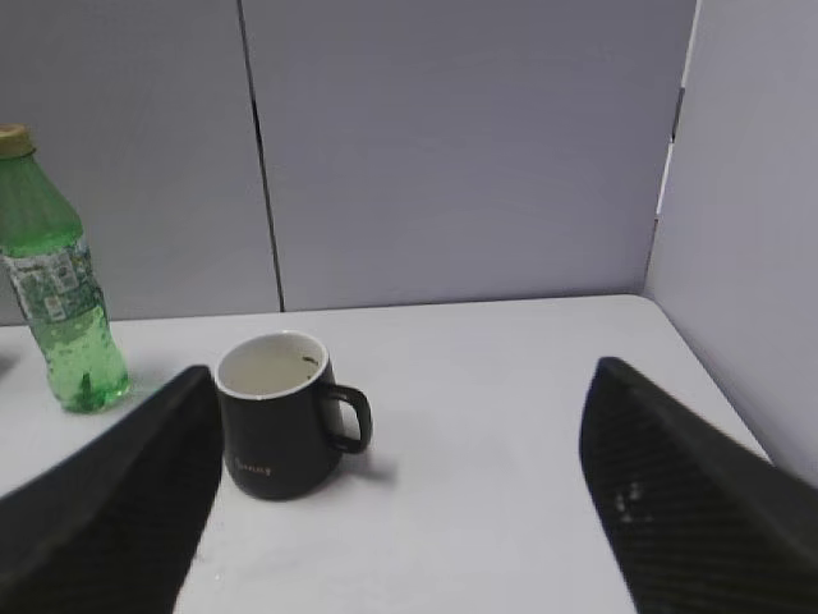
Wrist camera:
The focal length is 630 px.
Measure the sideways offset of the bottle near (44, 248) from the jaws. 25.5 cm to the left
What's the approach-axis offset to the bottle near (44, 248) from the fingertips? about 33.5 cm
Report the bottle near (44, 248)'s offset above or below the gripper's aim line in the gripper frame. 9.3 cm down
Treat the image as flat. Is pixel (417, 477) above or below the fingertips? below
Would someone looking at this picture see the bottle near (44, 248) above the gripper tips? yes
